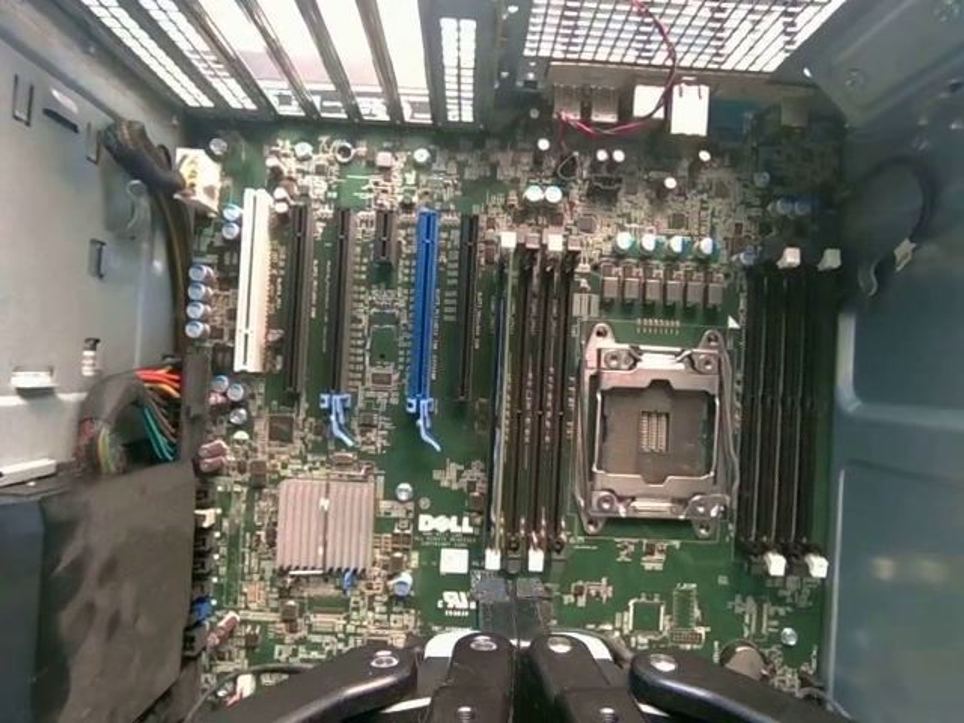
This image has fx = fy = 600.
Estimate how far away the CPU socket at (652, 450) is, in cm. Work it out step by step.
Actual size ≈ 8.4 cm
Edge pixels: (650, 519), (655, 347)
Size in the image = √((655 - 650)² + (519 - 347)²) = 172 px
Depth = focal length · actual size / size in the image = 600 · 8.4 / 172 = 29.3 cm
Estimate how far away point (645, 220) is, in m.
0.30
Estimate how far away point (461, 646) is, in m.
0.10
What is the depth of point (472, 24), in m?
0.20
